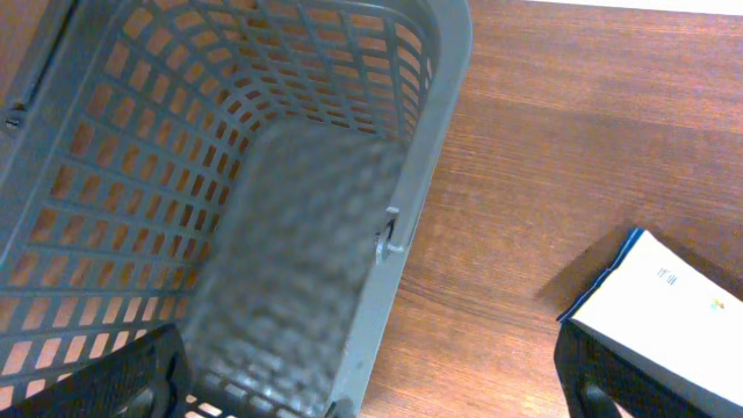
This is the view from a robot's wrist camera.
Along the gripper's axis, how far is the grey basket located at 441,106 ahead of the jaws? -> 0.134 m
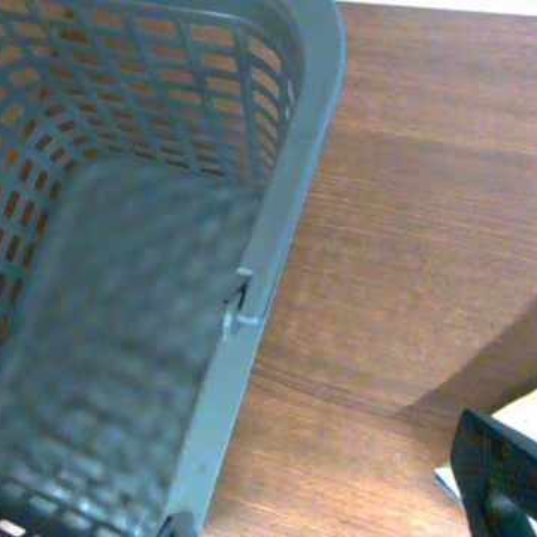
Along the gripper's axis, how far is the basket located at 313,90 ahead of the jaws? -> 0.154 m
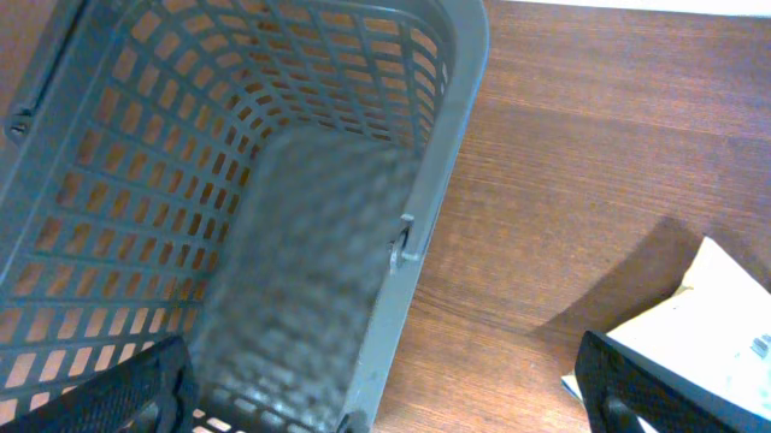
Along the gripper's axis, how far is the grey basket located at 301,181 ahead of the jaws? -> 0.394 m
